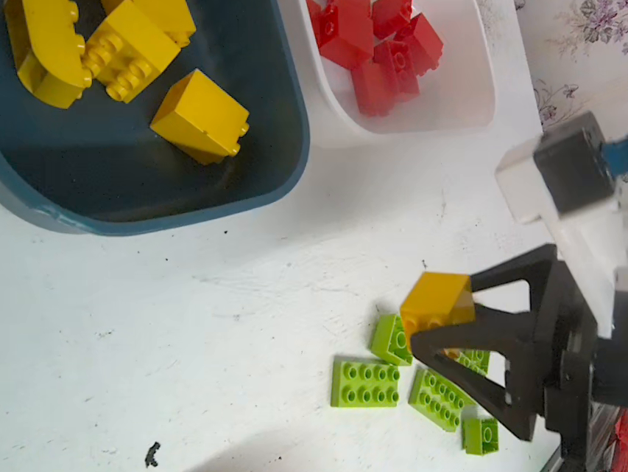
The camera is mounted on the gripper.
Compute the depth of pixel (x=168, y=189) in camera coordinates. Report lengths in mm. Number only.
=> 330
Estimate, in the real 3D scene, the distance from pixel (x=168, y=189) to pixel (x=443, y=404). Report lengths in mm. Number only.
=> 288
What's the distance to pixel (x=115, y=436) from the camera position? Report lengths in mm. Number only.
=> 294
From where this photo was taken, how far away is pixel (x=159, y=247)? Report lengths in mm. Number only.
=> 325
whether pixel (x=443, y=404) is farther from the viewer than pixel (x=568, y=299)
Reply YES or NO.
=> YES
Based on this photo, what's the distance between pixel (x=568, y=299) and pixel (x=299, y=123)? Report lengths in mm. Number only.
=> 189
